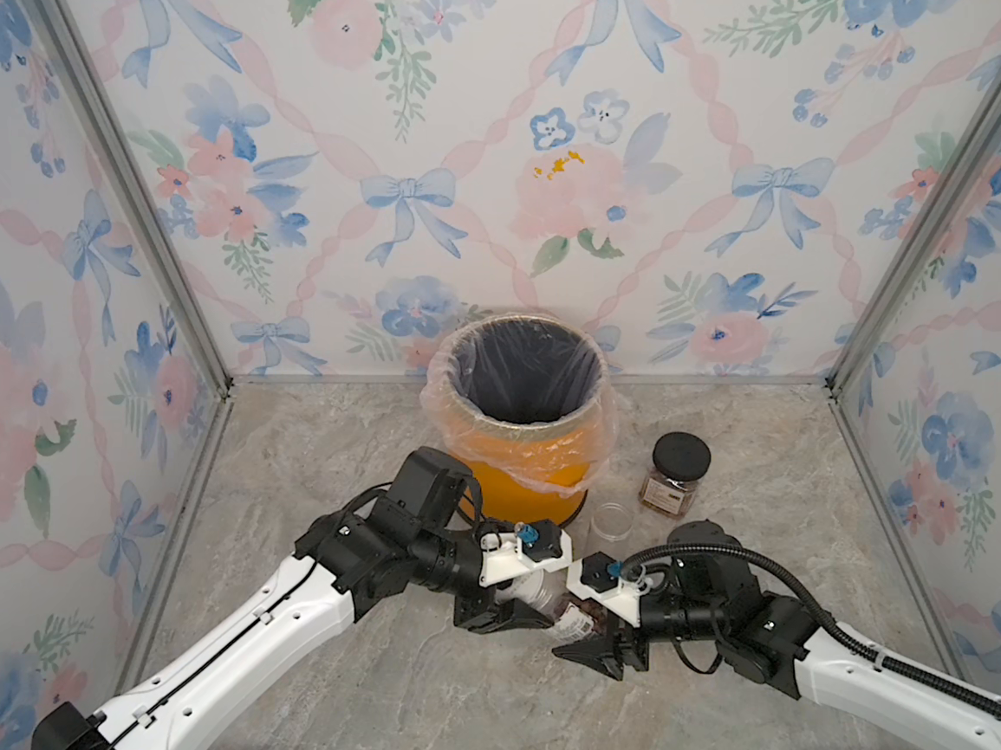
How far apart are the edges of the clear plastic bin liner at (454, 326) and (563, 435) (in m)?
0.237
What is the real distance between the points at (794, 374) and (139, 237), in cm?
118.0
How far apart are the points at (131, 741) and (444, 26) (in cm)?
84.2
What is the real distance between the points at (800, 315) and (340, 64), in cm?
85.5
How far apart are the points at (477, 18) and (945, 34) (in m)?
0.589
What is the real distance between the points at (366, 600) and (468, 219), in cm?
68.5
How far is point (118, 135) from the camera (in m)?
0.887
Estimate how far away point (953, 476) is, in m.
0.973
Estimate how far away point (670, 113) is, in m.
0.901
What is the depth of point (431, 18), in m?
0.809
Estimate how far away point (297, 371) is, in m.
1.257
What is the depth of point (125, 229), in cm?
97.0
